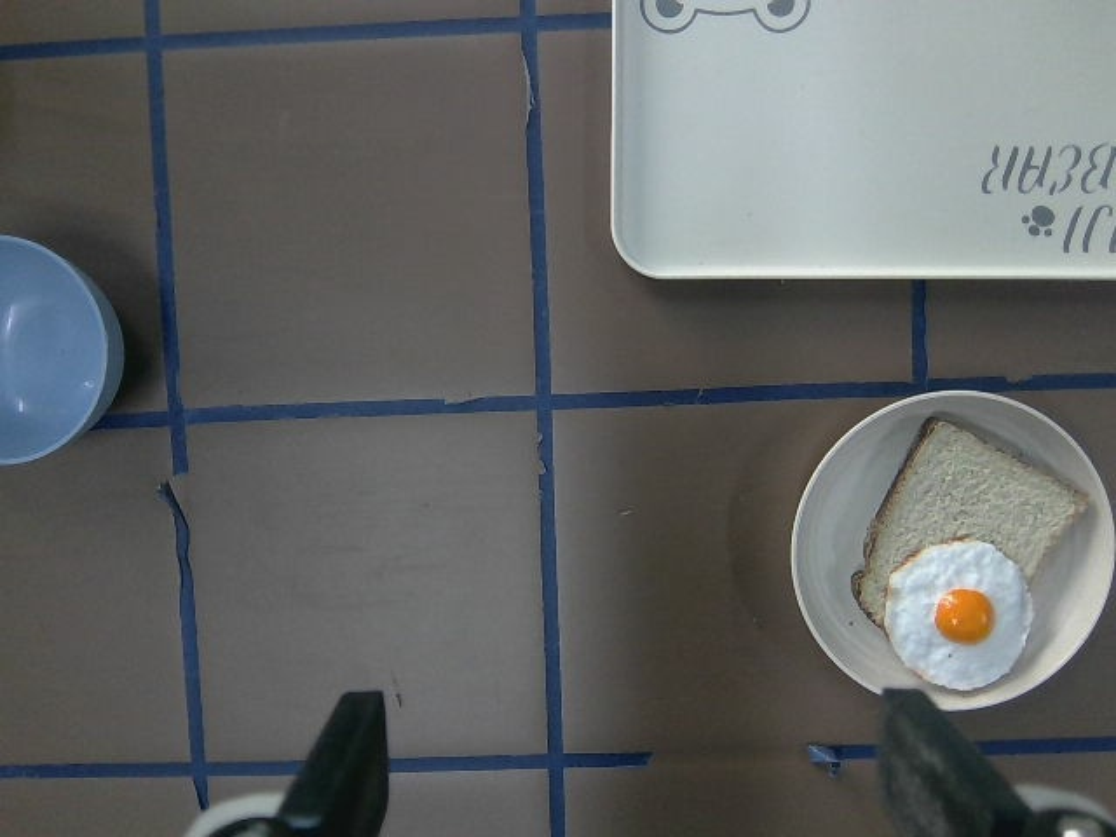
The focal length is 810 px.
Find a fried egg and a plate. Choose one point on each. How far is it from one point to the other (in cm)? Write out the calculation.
Fried egg: pixel (959, 611), depth ≈ 48.5 cm
Plate: pixel (843, 496), depth ≈ 51.2 cm
Offset across the image ≈ 9.0 cm
Depth offset = 51.2 − 48.5 = 2.7 cm
Total distance = √(offset across the image² + depth offset²) = √(9.0² + 2.7²) = 9.4 cm
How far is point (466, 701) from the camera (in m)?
0.535
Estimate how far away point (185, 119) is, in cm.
51.6
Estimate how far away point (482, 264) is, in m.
0.517
